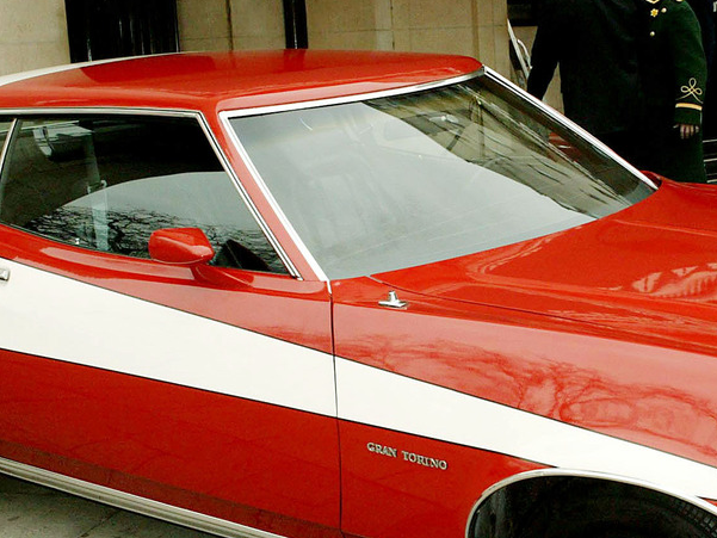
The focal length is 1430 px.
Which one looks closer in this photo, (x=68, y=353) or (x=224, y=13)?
(x=68, y=353)

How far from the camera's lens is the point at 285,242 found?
12.3 feet

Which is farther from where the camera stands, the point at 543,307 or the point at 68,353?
the point at 68,353

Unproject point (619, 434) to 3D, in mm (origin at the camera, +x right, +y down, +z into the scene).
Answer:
(557, 353, 3006)

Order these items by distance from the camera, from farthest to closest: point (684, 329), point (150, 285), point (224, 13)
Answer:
point (224, 13)
point (150, 285)
point (684, 329)

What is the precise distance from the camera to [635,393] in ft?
9.95

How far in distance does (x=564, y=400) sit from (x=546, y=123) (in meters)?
1.81

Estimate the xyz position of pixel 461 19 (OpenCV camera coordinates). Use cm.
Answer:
(92, -221, 1279)

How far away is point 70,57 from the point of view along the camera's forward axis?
11.0m

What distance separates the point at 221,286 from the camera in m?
3.82

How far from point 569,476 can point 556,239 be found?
1075mm

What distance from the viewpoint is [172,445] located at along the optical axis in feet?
13.0

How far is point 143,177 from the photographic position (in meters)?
4.24

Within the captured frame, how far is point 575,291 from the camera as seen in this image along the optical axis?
3.48 m

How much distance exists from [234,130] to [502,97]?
1.12m

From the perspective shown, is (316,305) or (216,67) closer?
(316,305)

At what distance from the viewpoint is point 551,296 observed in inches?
136

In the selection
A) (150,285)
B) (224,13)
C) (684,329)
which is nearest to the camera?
(684,329)

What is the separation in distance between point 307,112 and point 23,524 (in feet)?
6.41

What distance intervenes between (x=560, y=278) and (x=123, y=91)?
1549mm

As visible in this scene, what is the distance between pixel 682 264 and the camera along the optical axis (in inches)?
146

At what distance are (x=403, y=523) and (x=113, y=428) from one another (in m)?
1.03

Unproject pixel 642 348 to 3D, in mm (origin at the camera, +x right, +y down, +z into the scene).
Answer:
(623, 175, 3099)
